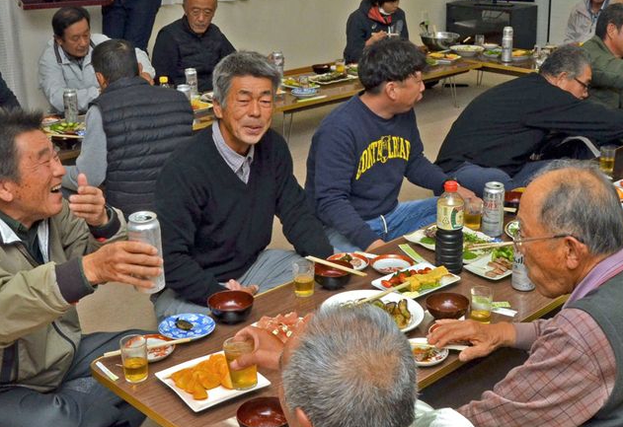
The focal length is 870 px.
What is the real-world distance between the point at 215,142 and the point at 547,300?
1.40 meters

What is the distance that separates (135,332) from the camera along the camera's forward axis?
10.4 feet

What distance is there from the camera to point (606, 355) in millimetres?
2006

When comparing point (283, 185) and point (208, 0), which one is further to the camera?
point (208, 0)

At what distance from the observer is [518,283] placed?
3.03 metres

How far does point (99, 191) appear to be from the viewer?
306 cm

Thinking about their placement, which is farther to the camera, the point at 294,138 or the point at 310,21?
the point at 310,21

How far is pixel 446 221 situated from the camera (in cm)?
318

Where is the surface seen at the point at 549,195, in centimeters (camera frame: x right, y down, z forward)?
(61, -5, 221)

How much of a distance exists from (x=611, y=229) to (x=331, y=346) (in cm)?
91

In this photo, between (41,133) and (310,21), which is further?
(310,21)

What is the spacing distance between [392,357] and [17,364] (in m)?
1.76

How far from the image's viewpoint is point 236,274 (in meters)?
3.60

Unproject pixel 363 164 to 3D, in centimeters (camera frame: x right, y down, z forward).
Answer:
(25, -23, 408)

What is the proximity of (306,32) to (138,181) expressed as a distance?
515 cm

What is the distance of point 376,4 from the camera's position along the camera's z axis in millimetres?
7476

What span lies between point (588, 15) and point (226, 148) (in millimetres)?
5243

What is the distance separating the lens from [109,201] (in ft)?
14.6

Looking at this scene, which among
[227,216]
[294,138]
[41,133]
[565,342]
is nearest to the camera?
[565,342]

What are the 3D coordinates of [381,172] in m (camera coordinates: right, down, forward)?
(0.34, -0.20, 4.18)

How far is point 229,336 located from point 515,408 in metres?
0.95

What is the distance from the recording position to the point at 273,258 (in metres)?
3.68

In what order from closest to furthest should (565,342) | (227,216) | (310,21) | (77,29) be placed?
(565,342) < (227,216) < (77,29) < (310,21)
